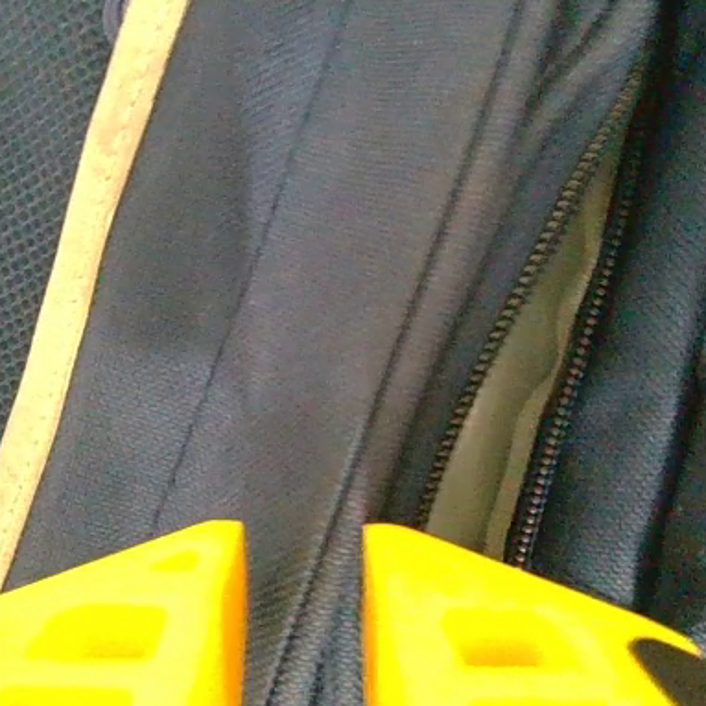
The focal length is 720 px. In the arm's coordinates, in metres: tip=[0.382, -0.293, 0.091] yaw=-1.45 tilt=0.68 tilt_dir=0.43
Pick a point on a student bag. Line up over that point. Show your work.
Student bag: at (316, 231)
Spot straight below the gripper: (301, 562)
Offset right in the image ≈ 0.001 m
Offset up in the image ≈ 0.045 m
Image right, in the arm's axes = (cos(yaw), sin(yaw)) = (cos(-1.45), sin(-1.45)) = (0.121, -0.993)
Image up, in the arm's axes = (-sin(yaw), cos(yaw)) = (0.993, 0.121)
Move = offset right * image right + offset up * image up = 0.001 * (0.121, -0.993) + 0.045 * (0.993, 0.121) = (0.045, 0.004) m
Target = tip + move = (0.382, -0.293) + (0.045, 0.004) = (0.427, -0.289) m
Length of the move = sqrt(0.045^2 + 0.004^2) = 0.045 m
Lined up before moving (within 0.02 m)? 0.045 >= 0.02, so no
